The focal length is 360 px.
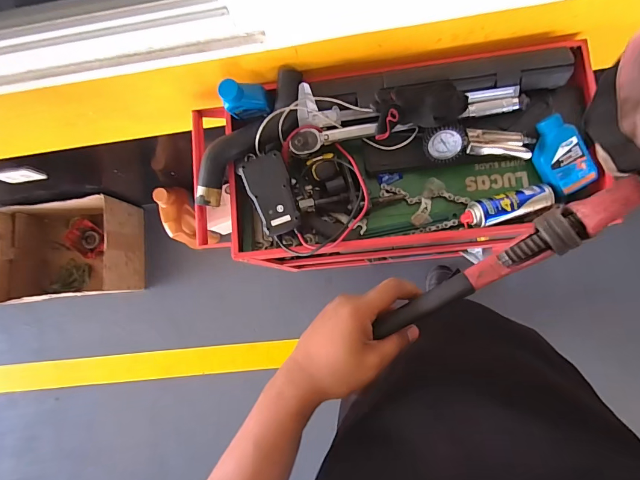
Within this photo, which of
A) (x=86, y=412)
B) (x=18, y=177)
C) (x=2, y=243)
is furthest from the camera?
(x=86, y=412)

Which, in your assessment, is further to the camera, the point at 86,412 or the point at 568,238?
the point at 86,412

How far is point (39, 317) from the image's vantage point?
52.61 inches

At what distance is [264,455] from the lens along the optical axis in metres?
0.308

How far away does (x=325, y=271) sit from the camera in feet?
5.004

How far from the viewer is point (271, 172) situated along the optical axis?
663mm

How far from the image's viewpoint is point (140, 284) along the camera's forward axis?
1.465 m

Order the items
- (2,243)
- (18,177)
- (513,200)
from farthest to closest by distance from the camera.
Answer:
(2,243) > (18,177) > (513,200)

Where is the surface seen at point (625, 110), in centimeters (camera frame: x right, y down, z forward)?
(20.5, -8.7, 24.4)

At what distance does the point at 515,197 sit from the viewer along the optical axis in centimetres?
64.5

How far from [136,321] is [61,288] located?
32.2 cm

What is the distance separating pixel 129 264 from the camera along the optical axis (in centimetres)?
140.4

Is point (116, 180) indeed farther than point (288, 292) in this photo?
No

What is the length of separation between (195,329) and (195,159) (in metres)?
1.050

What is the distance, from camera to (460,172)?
0.734m

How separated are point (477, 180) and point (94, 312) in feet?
4.676

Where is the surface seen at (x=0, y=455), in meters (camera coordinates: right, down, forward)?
(-1.261, 0.852, 1.442)

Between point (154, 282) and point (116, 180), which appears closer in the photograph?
point (116, 180)

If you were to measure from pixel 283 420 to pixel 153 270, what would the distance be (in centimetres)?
136.6

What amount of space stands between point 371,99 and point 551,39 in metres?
0.335

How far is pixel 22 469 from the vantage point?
1.470 metres

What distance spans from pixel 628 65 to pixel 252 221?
62.5 cm

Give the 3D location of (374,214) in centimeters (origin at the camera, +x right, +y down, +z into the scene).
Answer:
(11.0, -5.1, 72.9)
